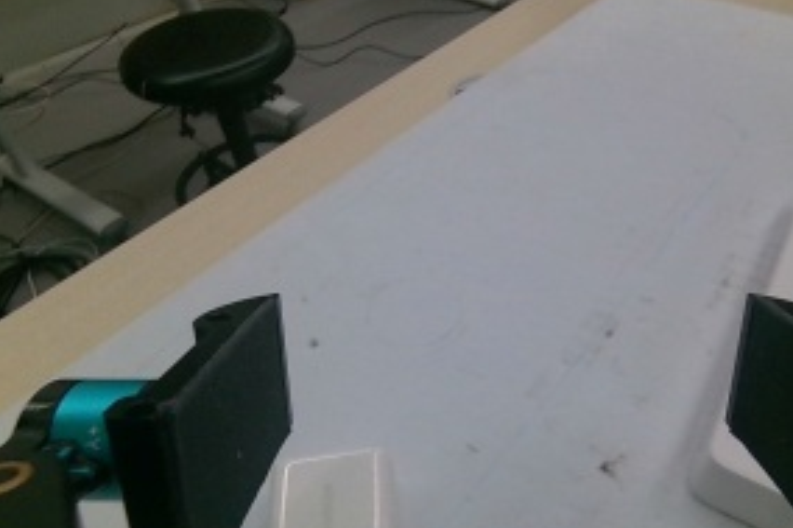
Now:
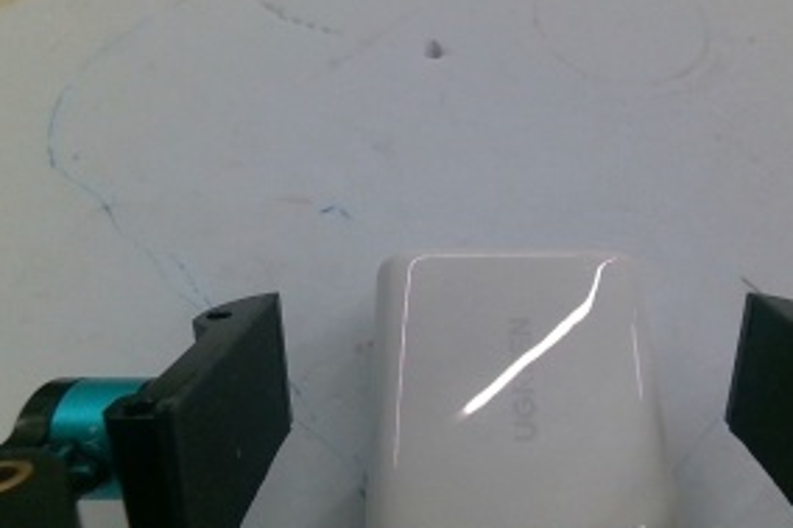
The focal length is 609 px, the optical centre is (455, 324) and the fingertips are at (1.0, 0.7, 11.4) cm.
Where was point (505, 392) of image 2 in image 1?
[321, 518]
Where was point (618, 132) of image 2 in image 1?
[407, 375]
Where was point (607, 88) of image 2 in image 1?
[403, 350]
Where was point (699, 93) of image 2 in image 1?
[452, 346]
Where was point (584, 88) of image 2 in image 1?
[391, 352]
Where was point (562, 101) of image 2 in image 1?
[379, 362]
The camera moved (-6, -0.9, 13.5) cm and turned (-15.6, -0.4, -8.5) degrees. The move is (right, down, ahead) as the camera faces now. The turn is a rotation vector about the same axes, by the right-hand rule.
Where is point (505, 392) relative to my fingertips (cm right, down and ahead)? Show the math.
Match in image 1: (321, 518)
Lens distortion: small
Corrected for the turn = (321, 518) rotated by (15.6, 0.4, 8.5) degrees = (317, 326)
Disparity in x = 317 - 505 = -188 px
Pixels from centre = 317 - 455 = -138 px
Depth = (focal length * move right - pixels from centre * move ahead) / disparity = (609 * (-6) - (-138) * 13.5) / (-188) = (-3654 - (-1863)) / (-188) = -1791 / (-188) = 9.5 cm
Right of the camera = (x - centre x) * depth / focal length = (505 - 455) * 9.5 / 609 = 0.8 cm
Down from the camera = (y - centre y) * depth / focal length = (392 - 324) * 9.5 / 609 = 1.1 cm
Offset = (right, down, depth) - fingertips = (0.8, 1.1, 9.5) - (1.0, 0.7, 11.4) = (-0.2, 0.4, -1.9) cm
Would closing now pinch that exact spot? yes
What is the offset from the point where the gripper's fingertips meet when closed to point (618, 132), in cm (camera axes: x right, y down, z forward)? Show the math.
Match in image 1: (407, 375)
Lens distortion: small
Corrected for the turn = (407, 375) rotated by (15.6, 0.4, 8.5) degrees = (416, 201)
Disparity in x = 416 - 618 = -202 px
Pixels from centre = 416 - 455 = -39 px
Depth = (focal length * move right - pixels from centre * move ahead) / disparity = (609 * (-6) - (-39) * 13.5) / (-202) = (-3654 - (-526.5)) / (-202) = -3127.5 / (-202) = 15.5 cm
Right of the camera = (x - centre x) * depth / focal length = (618 - 455) * 15.5 / 609 = 4.1 cm
Down from the camera = (y - centre y) * depth / focal length = (132 - 324) * 15.5 / 609 = -4.9 cm
Offset = (right, down, depth) - fingertips = (4.1, -4.9, 15.5) - (1.0, 0.7, 11.4) = (3.1, -5.6, 4.1) cm
Would closing now pinch that exact spot? no
